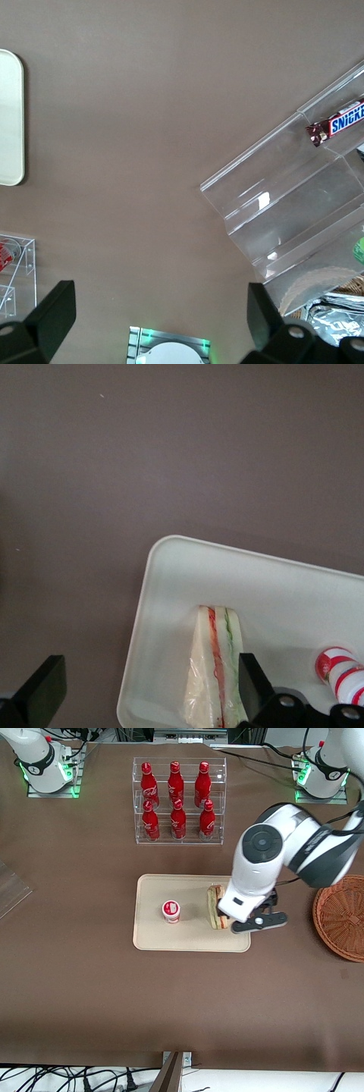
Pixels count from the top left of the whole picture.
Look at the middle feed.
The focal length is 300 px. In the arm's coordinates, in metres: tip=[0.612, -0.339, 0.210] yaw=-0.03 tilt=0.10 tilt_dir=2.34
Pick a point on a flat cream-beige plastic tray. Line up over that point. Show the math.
Flat cream-beige plastic tray: at (284, 584)
Going straight down, the gripper lands at: (173, 577)
Error right in the image ≈ 0.133 m
Error up in the image ≈ -0.008 m
Image right, in the arm's axes = (cos(yaw), sin(yaw)) = (cos(-0.03), sin(-0.03)) = (1.000, -0.030)
Image up, in the arm's axes = (-sin(yaw), cos(yaw)) = (0.030, 1.000)
Move = error right · image right + error up · image up = 0.133 · (1.000, -0.030) + (-0.008) · (0.030, 1.000) = (0.133, -0.012) m
Goal = tip + move = (0.612, -0.339) + (0.133, -0.012) = (0.745, -0.351) m
Distance to move = √(0.133² + (-0.012)²) = 0.134 m
Lined up before moving (within 0.02 m)? 0.134 ≥ 0.02, so no
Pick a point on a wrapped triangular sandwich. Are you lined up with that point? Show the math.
Wrapped triangular sandwich: at (215, 664)
Going straight down, the gripper lands at: (173, 577)
Error right in the image ≈ 0.047 m
Error up in the image ≈ -0.082 m
Image right, in the arm's axes = (cos(yaw), sin(yaw)) = (cos(-0.03), sin(-0.03)) = (1.000, -0.030)
Image up, in the arm's axes = (-sin(yaw), cos(yaw)) = (0.030, 1.000)
Move = error right · image right + error up · image up = 0.047 · (1.000, -0.030) + (-0.082) · (0.030, 1.000) = (0.045, -0.083) m
Goal = tip + move = (0.612, -0.339) + (0.045, -0.083) = (0.657, -0.422) m
Distance to move = √(0.045² + (-0.083)²) = 0.094 m
Lined up (within 0.02 m)? 0.094 ≥ 0.02, so no
